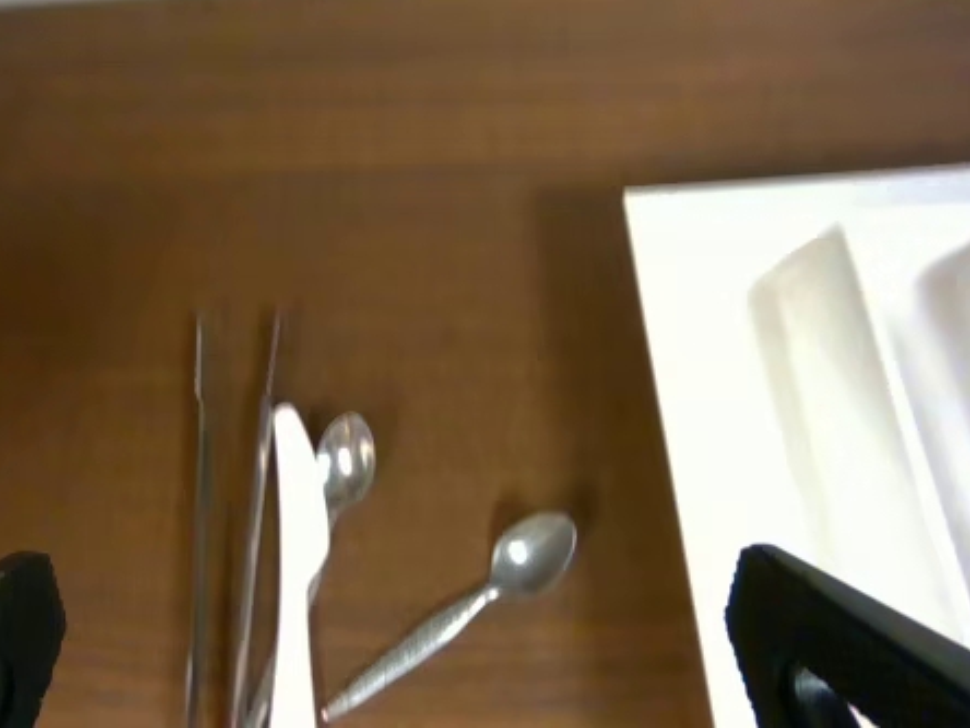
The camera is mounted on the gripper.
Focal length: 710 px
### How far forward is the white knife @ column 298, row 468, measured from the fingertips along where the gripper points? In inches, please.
7.9 in

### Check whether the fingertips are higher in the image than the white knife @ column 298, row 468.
no

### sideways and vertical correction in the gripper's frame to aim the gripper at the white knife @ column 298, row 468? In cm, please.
left 4.7 cm, down 13.0 cm

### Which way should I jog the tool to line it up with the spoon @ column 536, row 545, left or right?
right

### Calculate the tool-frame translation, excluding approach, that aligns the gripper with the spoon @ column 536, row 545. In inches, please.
right 2.3 in, down 5.5 in

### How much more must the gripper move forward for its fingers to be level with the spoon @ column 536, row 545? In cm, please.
16.2 cm

